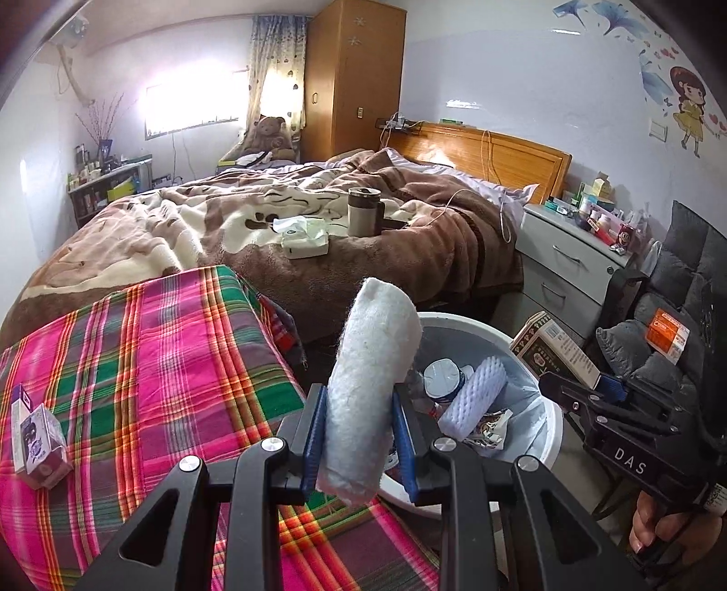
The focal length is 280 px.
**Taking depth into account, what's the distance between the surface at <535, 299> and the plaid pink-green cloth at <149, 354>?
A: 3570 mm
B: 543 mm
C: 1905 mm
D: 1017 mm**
D

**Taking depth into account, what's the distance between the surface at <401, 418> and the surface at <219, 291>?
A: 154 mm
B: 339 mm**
B

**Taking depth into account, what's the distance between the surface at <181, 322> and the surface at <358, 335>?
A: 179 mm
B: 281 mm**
B

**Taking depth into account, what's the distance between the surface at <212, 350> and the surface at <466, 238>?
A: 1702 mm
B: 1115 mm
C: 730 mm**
C

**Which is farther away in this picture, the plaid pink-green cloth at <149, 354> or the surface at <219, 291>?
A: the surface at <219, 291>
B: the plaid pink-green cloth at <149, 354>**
A

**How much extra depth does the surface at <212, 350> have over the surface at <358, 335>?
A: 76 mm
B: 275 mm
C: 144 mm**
C

